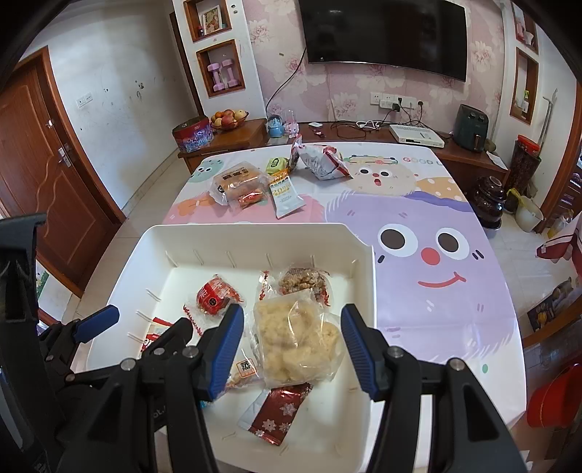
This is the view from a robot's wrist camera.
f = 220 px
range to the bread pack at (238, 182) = 407 millimetres
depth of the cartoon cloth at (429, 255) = 292 millimetres
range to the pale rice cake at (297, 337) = 194 millimetres
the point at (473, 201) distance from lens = 1015 millimetres
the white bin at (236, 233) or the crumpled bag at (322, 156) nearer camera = The white bin
